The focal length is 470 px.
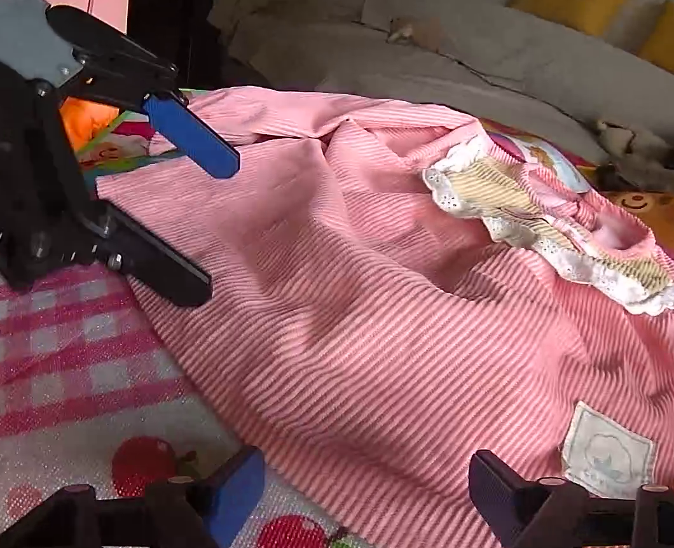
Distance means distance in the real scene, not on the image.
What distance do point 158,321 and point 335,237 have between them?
8.9cm

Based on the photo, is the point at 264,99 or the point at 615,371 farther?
the point at 264,99

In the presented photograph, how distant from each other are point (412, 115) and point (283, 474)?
32.3 cm

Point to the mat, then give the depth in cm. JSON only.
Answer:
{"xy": [60, 361], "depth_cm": 17.5}

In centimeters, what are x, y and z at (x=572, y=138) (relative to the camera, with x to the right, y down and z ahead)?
(51.9, -32.3, 95.0)

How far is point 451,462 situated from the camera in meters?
0.156

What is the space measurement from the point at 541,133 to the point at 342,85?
0.513 metres

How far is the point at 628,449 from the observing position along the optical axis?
0.177 m

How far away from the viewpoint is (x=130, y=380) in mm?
175

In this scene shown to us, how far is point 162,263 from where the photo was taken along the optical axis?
0.147m

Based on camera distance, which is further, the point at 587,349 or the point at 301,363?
the point at 587,349

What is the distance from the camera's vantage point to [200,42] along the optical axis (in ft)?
6.753

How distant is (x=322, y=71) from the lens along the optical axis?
1243 millimetres

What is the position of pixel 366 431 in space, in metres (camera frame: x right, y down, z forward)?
(0.010, 0.056, 0.163)

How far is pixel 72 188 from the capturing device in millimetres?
127

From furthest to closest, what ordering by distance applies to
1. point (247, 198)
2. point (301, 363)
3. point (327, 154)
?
point (327, 154) → point (247, 198) → point (301, 363)

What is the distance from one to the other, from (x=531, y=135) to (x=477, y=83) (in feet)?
1.846

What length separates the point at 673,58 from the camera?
3.221 feet
